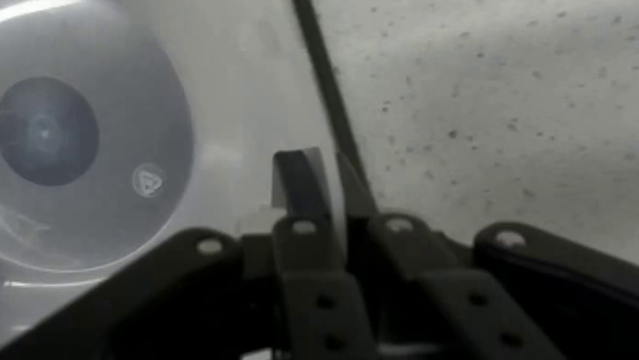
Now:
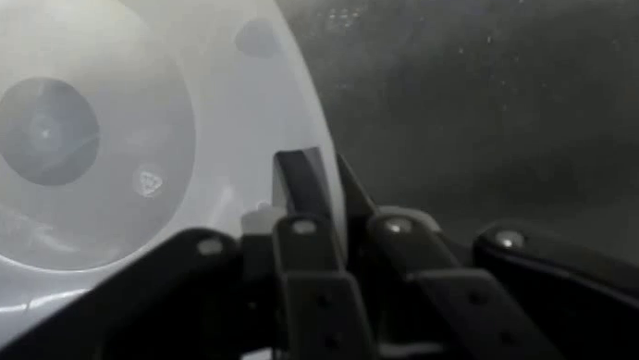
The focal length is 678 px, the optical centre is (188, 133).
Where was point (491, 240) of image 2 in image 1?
on the gripper
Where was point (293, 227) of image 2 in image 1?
on the gripper
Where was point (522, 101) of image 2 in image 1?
hidden
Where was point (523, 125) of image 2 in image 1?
hidden
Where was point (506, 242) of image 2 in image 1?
on the gripper
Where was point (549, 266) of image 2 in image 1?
on the gripper
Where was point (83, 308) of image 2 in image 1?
on the gripper
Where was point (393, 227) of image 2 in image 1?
on the gripper
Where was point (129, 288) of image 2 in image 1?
on the gripper
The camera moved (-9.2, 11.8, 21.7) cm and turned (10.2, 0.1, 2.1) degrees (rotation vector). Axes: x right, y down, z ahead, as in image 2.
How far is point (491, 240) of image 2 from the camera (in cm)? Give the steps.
Match in image 1: it moves with the camera, so can't triangulate
Depth ≈ 12.2 cm
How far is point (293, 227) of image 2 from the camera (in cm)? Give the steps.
Match in image 1: it moves with the camera, so can't triangulate
Depth ≈ 12.9 cm
